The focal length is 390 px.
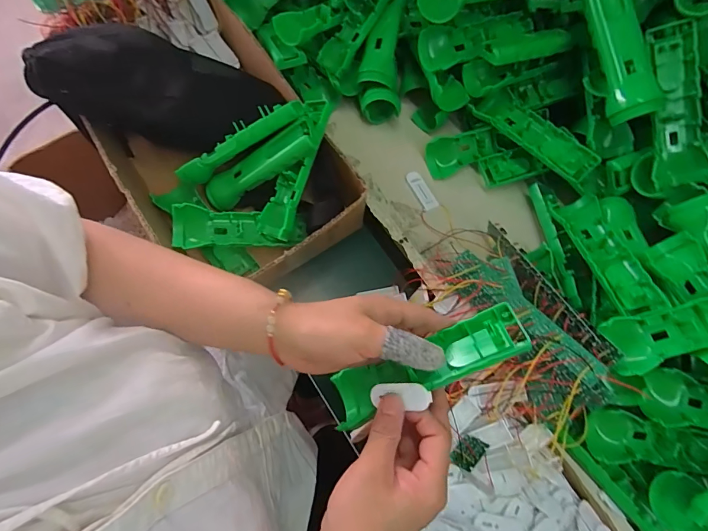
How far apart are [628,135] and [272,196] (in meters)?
0.407

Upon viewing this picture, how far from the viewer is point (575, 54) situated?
458mm

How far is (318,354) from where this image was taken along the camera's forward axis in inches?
10.84

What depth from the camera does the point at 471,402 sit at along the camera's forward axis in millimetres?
379

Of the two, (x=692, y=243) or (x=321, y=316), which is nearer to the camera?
(x=321, y=316)

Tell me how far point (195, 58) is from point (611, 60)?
0.447 meters

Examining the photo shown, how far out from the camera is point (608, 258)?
40.8 centimetres

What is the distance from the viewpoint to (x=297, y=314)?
27.5cm

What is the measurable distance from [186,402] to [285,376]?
0.858 ft

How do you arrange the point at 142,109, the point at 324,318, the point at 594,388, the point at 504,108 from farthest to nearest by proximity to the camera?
the point at 504,108, the point at 142,109, the point at 594,388, the point at 324,318

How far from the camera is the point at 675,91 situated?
1.280 ft

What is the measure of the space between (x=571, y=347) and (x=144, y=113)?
503 mm

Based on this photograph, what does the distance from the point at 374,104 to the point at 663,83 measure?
0.312m

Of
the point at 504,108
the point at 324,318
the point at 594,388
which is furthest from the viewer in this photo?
the point at 504,108

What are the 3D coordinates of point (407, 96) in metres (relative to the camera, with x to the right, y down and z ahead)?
(0.073, -0.228, 0.532)

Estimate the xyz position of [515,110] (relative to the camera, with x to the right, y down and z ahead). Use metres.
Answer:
(0.197, -0.189, 0.481)

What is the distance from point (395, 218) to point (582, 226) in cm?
21.1

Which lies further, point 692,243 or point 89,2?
point 89,2

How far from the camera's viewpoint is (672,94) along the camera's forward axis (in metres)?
0.392

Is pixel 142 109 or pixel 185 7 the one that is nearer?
pixel 142 109

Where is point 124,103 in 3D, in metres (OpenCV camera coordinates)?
(-0.250, -0.176, 0.430)

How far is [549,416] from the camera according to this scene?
1.203 feet

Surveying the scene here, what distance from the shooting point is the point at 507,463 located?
36.9 centimetres
